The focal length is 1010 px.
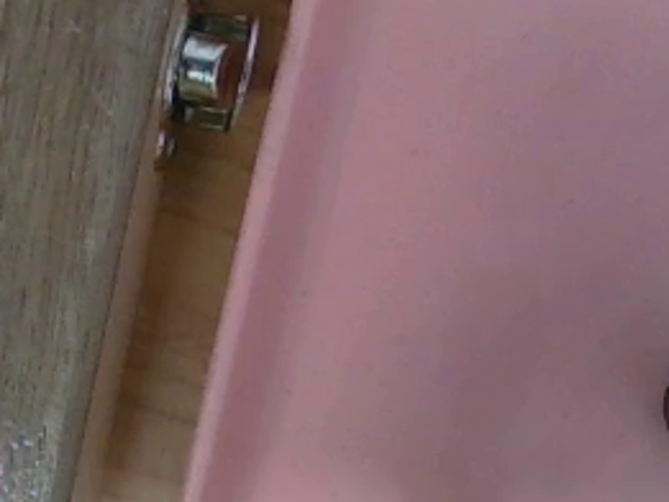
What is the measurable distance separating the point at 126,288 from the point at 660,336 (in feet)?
0.24

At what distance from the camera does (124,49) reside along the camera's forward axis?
11.6 cm

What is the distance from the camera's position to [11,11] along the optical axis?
0.12 metres

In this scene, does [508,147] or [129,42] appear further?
[508,147]

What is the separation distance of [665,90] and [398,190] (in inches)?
1.54

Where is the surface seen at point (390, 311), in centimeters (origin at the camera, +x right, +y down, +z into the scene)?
(0.8, 0.9, 13.9)

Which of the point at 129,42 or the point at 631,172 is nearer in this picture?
the point at 129,42

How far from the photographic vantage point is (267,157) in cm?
12.6

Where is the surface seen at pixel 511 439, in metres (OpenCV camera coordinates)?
(0.025, 0.027, 0.141)

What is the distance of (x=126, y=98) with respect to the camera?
0.12 metres

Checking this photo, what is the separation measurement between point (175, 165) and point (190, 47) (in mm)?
21

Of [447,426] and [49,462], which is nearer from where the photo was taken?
[49,462]

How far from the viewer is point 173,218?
14.1 cm

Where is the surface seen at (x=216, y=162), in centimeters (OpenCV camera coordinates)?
(-1.6, -1.2, 14.1)

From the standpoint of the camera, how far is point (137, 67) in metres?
0.12

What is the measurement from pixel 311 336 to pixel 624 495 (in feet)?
0.17

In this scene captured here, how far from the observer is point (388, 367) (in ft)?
0.46

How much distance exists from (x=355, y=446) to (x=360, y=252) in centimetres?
2.7

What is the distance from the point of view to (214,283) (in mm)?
142

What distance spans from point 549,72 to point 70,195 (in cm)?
6.5

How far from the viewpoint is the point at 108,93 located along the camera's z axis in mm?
116
